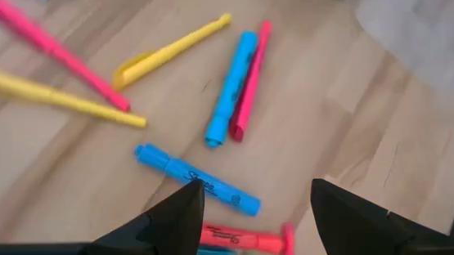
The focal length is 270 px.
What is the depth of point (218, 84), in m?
0.264
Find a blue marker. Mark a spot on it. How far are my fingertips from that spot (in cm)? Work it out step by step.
Where the fingertips would meet: pixel (260, 193), depth ≈ 11.0 cm
Blue marker: pixel (226, 106), depth ≈ 24.7 cm
Forward = object depth - fingertip depth = 24.7 - 11.0 = 13.7 cm
Right of the fingertips ≈ -1.9 cm
Down from the fingertips ≈ -5.7 cm
Total distance = sqrt(forward^2 + right^2 + down^2) = sqrt(13.7^2 + (-1.9)^2 + (-5.7)^2) = 15.0 cm
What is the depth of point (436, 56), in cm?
37.4
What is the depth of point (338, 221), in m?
0.084
